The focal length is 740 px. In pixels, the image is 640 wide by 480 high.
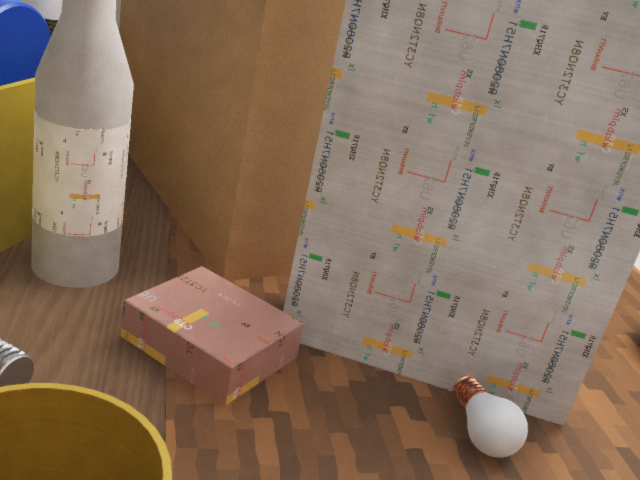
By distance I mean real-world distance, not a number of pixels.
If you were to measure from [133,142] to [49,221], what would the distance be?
9.28 inches

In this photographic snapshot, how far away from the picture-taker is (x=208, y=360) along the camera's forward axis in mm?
422

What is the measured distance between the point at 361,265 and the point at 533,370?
0.12 meters

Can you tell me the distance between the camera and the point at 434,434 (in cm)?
44.0

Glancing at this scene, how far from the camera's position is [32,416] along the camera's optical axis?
28.5 cm

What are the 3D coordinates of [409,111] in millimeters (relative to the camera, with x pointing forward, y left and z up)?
(415, -50, 71)

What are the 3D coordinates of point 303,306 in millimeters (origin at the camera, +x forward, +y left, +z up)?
(482, 11, -43)

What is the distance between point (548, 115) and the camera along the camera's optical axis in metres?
0.40

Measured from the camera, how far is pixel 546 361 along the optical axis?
1.494ft

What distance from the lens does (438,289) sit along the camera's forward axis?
1.489 ft

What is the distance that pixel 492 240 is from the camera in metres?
0.43

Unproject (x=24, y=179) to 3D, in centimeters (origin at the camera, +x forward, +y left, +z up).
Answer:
(52.8, 21.1, 4.3)

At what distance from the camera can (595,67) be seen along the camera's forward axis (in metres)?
0.38

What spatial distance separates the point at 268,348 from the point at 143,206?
24.8 centimetres

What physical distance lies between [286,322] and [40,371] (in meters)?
0.15

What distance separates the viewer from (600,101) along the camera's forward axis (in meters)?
0.39

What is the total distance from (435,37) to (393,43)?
2.3cm

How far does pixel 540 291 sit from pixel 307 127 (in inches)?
7.58
